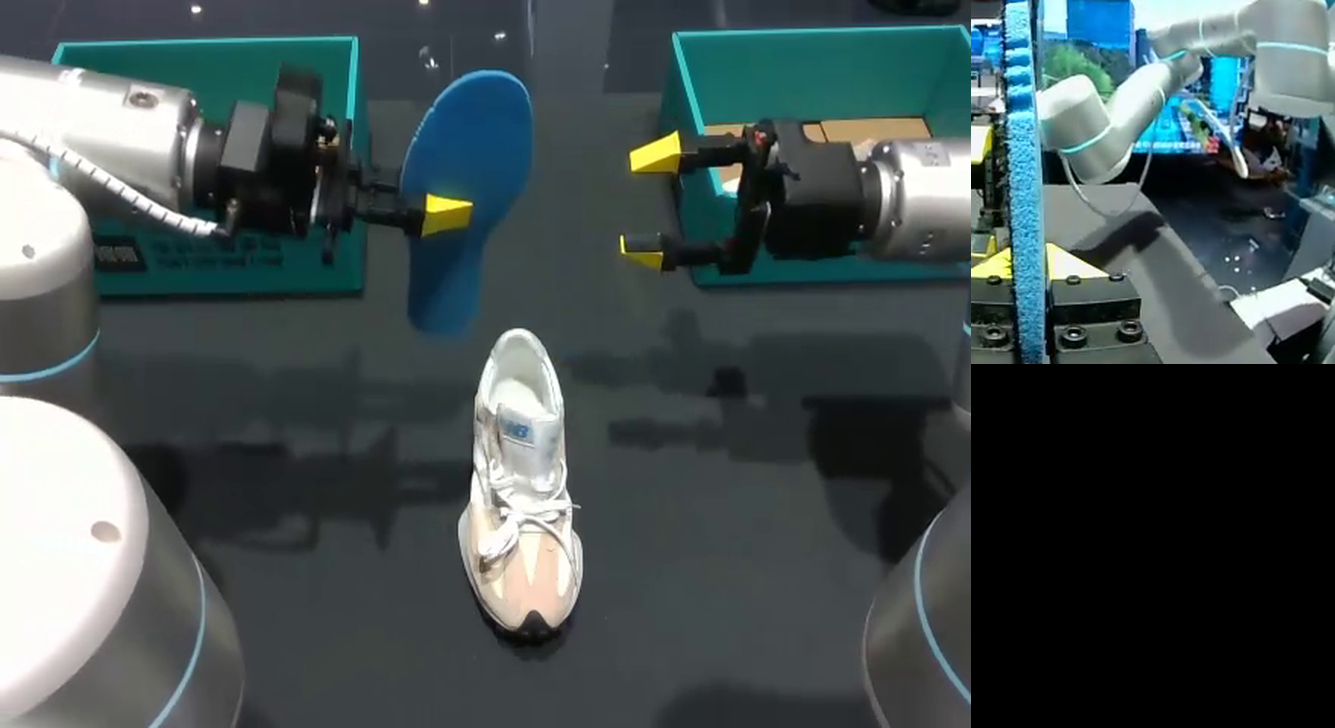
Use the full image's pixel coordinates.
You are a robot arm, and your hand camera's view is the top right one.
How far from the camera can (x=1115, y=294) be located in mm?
85

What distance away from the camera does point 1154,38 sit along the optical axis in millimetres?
689

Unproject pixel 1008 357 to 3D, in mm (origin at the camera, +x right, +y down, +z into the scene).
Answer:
(-31, 45, 62)

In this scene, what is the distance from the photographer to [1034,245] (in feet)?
0.232

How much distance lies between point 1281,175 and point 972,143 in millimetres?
4031

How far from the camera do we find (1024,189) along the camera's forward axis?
2.71 inches

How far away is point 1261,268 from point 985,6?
21.429 feet

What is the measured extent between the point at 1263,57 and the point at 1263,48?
0.041 ft

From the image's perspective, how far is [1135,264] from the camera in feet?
2.216

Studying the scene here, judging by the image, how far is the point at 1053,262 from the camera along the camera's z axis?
0.098 m

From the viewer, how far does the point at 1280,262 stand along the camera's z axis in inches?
86.07

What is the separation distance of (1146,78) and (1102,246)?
395 millimetres

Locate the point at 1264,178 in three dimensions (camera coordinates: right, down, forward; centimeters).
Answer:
(146.8, 0.2, 383.6)

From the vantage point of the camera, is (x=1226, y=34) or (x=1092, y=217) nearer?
(x=1226, y=34)

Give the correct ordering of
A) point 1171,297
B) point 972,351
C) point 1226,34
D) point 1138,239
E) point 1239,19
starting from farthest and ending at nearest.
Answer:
point 1138,239
point 1171,297
point 1226,34
point 1239,19
point 972,351

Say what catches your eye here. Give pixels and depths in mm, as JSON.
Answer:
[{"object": "insole", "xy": [1022, 151], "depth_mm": 68}]

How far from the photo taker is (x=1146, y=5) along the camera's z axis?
212.3 cm

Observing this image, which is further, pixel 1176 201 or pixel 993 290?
pixel 1176 201
